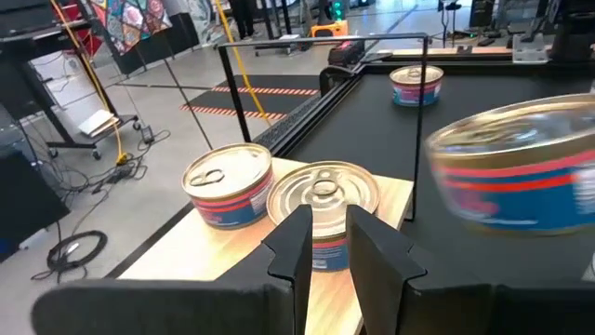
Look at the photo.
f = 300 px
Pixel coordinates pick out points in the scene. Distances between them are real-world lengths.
Q1. How far off is pixel (9, 107) from pixel (363, 246)? Reply in plain English.
A1. Around 3.38 metres, point to point.

Q2. Depth of pixel (258, 68) from the viewer? Reply in plain English.
A2. I'd estimate 3.89 metres.

Q3. Which has the larger depth value, pixel (9, 107) or pixel (363, 246)? Reply in plain English.
A3. Pixel (9, 107).

